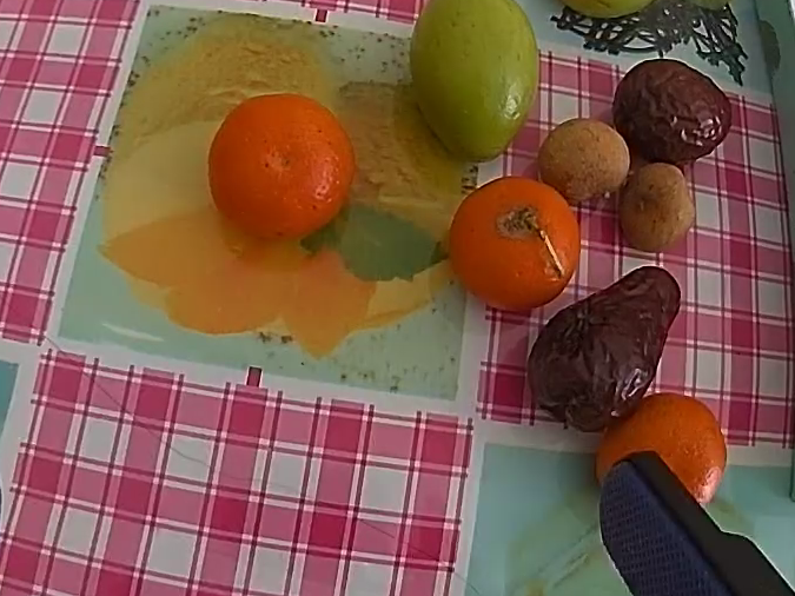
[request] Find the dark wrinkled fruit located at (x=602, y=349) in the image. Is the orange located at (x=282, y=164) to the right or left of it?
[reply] Left.
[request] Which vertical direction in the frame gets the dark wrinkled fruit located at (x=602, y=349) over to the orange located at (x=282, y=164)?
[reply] Up.
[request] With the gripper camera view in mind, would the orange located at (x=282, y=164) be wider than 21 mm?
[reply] Yes.
